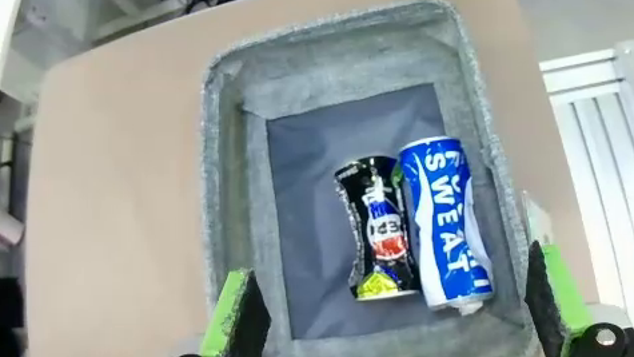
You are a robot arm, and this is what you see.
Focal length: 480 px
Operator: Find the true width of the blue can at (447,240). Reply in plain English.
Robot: Measured across, the blue can at (447,240) comes to 4.4 centimetres.
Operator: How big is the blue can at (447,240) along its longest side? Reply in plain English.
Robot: Physically, the blue can at (447,240) is about 13.2 centimetres in length.
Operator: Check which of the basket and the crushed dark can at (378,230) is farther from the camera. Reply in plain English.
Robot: Between the basket and the crushed dark can at (378,230), the greater distance from the camera belongs to the basket.
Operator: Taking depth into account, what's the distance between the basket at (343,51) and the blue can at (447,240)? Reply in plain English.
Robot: distance from the basket to the blue can at (447,240) is roughly 19.3 centimetres
